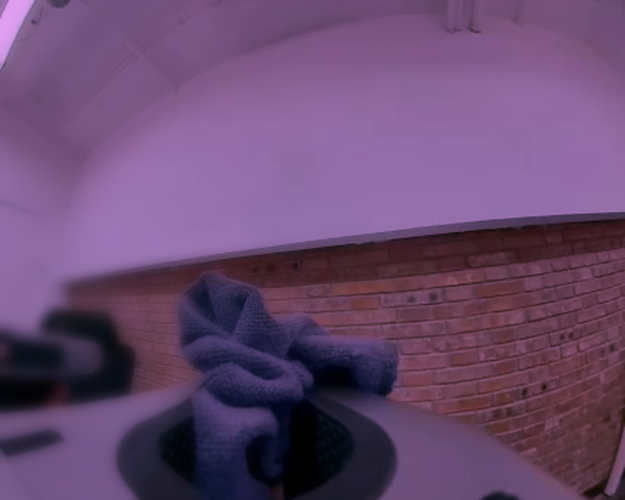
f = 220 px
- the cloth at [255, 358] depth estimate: 75 mm
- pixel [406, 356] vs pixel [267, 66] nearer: pixel [406, 356]
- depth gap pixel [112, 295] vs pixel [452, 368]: 463 mm
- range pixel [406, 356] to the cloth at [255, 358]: 842 mm
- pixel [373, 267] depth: 873 mm
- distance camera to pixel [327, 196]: 847 mm
